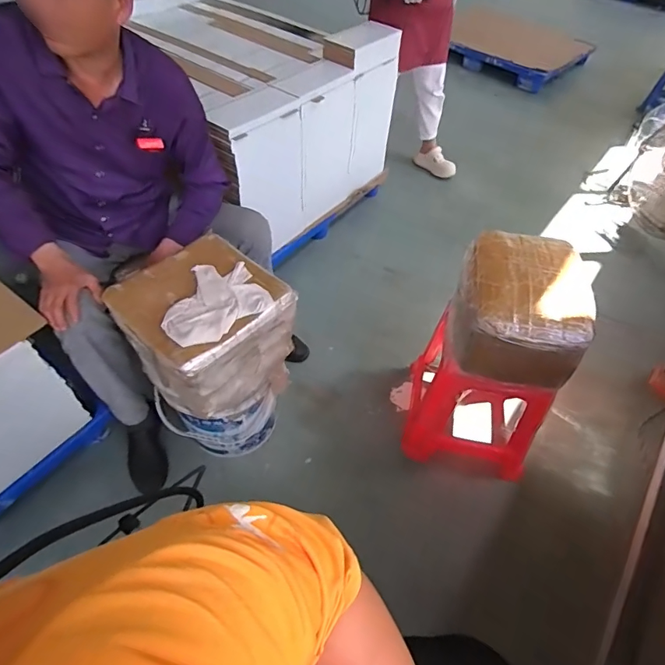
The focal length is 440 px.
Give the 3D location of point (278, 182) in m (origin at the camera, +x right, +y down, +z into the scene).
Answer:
(-0.186, -0.520, 1.512)

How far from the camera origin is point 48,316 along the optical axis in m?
0.960

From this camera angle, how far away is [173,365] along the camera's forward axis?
0.851 metres

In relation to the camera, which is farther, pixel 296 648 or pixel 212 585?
pixel 296 648

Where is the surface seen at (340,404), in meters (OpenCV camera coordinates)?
(0.030, 0.244, 1.484)

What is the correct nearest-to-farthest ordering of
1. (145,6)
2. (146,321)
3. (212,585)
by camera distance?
(212,585) < (146,321) < (145,6)

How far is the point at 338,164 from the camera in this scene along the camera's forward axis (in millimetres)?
1760

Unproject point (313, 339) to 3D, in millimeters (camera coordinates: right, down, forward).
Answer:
(-69, 28, 1641)

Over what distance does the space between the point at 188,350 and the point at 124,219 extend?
541mm

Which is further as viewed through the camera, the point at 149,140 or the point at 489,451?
the point at 489,451

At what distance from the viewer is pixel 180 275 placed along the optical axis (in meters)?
0.963

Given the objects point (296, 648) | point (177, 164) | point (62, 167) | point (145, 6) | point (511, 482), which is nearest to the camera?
point (296, 648)

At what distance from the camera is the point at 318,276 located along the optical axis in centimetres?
174.3

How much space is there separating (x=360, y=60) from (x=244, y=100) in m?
0.477

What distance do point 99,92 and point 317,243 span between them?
1.057 m

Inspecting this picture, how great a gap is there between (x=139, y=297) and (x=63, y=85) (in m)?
0.468

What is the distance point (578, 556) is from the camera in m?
1.249

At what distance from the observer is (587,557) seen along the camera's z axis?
4.102 ft

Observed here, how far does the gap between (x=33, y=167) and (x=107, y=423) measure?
28.60 inches

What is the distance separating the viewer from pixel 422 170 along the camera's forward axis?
2496mm

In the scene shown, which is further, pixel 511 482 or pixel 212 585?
pixel 511 482

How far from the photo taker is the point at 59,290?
37.40 inches

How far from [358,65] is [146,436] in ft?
4.688
